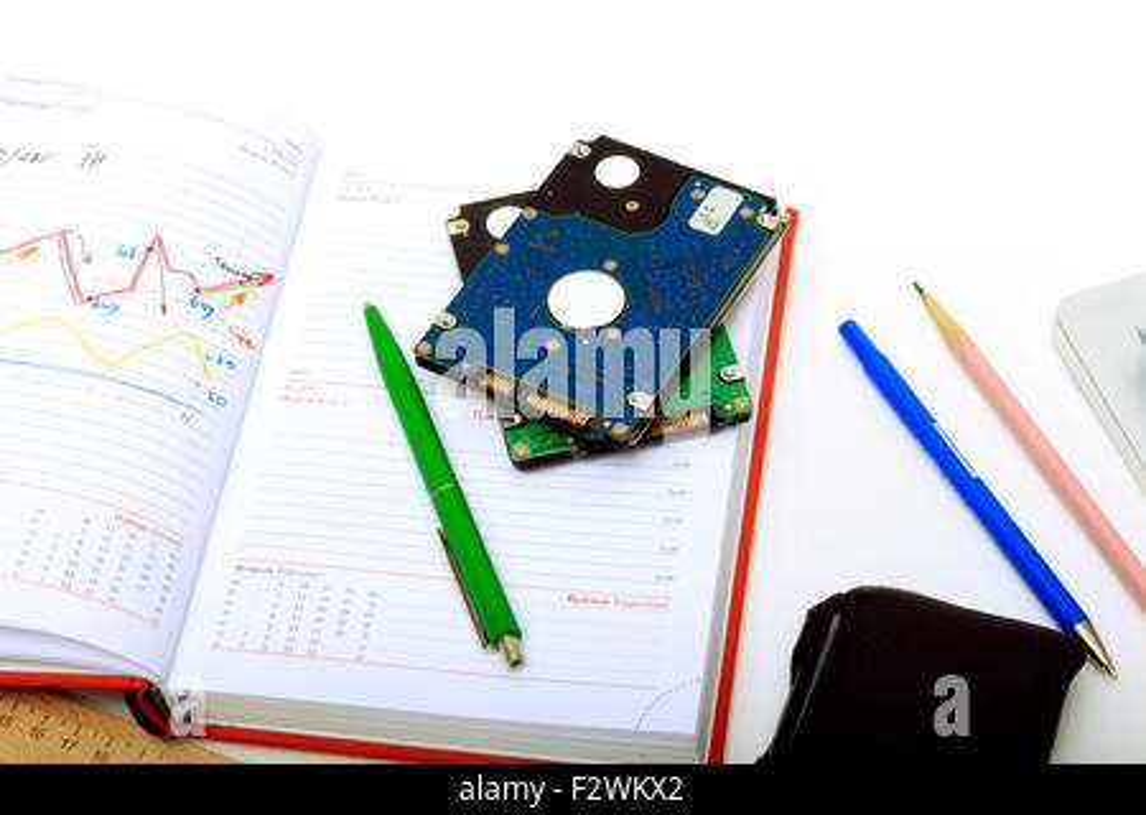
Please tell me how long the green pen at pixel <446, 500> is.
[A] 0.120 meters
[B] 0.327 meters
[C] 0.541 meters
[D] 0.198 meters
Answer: A
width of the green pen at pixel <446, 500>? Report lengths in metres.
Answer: 0.009 meters.
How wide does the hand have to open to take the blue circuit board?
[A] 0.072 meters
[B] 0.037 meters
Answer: A
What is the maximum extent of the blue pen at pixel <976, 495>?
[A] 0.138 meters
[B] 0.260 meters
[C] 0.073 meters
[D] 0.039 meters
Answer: A
